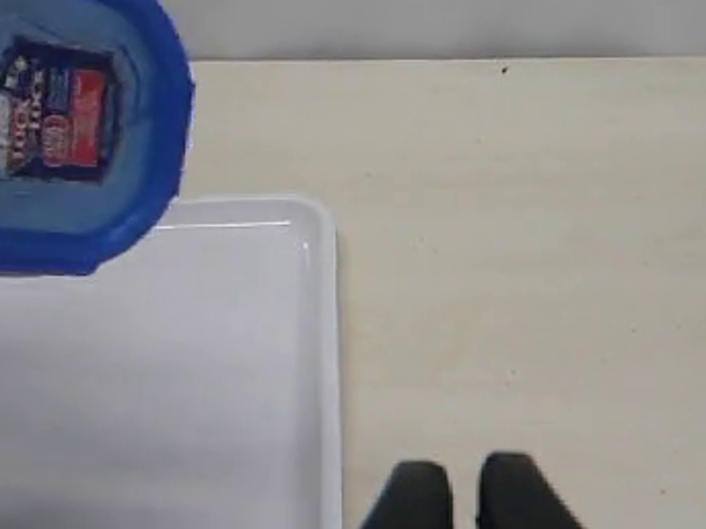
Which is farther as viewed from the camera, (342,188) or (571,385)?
(342,188)

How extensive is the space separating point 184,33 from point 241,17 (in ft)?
0.13

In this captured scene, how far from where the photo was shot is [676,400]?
397 mm

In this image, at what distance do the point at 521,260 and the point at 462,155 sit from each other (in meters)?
0.11

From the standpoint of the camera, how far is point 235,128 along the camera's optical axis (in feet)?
2.02

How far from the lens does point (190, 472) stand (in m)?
0.37

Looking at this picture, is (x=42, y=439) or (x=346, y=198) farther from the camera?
(x=346, y=198)

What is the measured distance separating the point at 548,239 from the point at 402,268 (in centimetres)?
7.7

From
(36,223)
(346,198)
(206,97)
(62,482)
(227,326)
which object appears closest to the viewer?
(36,223)

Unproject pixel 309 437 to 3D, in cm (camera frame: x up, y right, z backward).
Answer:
(-6.6, -1.6, -38.6)

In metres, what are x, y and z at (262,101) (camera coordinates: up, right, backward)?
(0.102, -0.056, -0.646)

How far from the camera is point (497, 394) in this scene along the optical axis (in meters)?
0.40

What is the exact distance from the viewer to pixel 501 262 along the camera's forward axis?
19.05 inches

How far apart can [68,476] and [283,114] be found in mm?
312

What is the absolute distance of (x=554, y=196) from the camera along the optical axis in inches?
21.17

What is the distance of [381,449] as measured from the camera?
0.38 meters

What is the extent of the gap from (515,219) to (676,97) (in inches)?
7.60

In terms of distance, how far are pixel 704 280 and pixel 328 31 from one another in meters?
0.34

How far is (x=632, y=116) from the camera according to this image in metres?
0.62

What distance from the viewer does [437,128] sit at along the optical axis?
0.61 metres

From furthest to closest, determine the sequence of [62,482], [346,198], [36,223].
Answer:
[346,198] → [62,482] → [36,223]

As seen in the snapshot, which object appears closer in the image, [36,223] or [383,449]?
[36,223]

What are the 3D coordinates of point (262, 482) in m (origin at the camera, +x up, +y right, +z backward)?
(-0.079, -0.033, -0.369)
